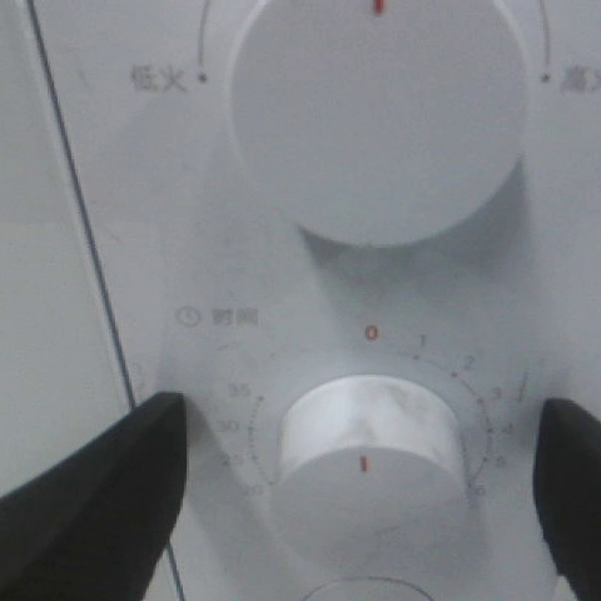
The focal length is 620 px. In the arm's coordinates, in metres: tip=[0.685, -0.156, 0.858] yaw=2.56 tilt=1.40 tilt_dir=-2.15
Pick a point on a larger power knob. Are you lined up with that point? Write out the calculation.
Larger power knob: pixel (380, 113)
Going straight down, the gripper lands at: (368, 440)
Error right in the image ≈ 0.000 m
Error up in the image ≈ -0.012 m (measured parallel to the ground, though from here the point appears above the landing spot)
Image right, in the arm's axes = (cos(yaw), sin(yaw)) = (cos(2.56), sin(2.56)) = (-0.836, 0.549)
Image up, in the arm's axes = (-sin(yaw), cos(yaw)) = (-0.549, -0.836)
Move = error right × image right + error up × image up = 0.000 × (-0.836, 0.549) + (-0.012) × (-0.549, -0.836) = (0.007, 0.010) m
Goal = tip + move = (0.685, -0.156) + (0.007, 0.010) = (0.692, -0.146) m
Distance to move = √(0.007² + 0.010²) = 0.012 m
Lined up (within 0.02 m)? 0.012 < 0.02, so yes
